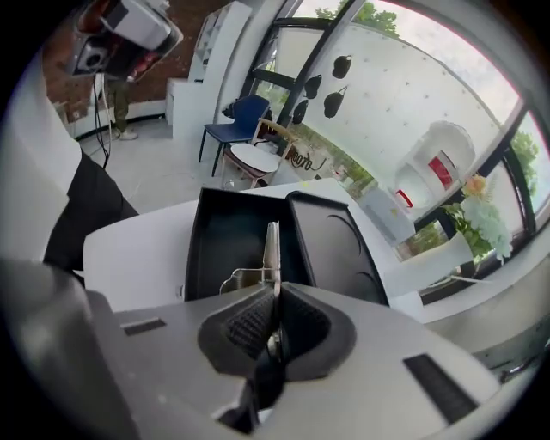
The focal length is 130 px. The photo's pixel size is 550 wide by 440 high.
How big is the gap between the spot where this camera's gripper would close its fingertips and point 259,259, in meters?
0.083

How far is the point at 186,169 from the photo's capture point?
1.171 meters

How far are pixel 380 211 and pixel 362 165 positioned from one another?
2.357 ft

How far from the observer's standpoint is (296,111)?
1.165 m

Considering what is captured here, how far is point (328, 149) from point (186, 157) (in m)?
1.619

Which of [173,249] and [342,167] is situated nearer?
[173,249]

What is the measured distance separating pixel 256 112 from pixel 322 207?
4.556 ft

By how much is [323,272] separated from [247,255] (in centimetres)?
10.7

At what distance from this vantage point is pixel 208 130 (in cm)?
98.5

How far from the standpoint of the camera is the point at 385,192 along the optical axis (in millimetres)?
492

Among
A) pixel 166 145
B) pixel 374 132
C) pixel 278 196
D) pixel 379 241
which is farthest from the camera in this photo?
pixel 166 145

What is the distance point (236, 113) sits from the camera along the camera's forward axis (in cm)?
115.4

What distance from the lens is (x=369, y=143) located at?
895 mm

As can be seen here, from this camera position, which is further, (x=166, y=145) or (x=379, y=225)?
(x=166, y=145)

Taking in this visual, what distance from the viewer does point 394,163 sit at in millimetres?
819

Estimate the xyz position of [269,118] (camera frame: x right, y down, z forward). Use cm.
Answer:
(-11.0, -115.9, 127.7)

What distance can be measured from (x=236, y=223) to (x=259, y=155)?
1.009m

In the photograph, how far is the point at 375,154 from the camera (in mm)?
897

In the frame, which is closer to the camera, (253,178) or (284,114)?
(253,178)

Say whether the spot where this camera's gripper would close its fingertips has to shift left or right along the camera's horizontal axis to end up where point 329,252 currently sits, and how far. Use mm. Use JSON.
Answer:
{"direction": "right", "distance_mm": 75}

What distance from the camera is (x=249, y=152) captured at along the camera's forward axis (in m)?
1.024

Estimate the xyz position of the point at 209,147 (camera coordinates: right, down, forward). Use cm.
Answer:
(-96.3, -98.1, 153.4)

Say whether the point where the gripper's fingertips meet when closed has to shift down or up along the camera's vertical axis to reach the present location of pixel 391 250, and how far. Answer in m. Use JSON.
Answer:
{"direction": "down", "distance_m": 0.075}

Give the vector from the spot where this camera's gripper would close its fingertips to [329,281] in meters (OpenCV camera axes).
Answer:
(0.066, 0.021, 0.030)

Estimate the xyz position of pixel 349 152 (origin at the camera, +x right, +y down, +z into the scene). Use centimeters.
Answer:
(66.3, -61.8, 105.4)

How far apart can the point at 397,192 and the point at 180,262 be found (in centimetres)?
82.8

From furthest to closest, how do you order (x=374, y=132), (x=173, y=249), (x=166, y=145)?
(x=166, y=145) > (x=374, y=132) > (x=173, y=249)
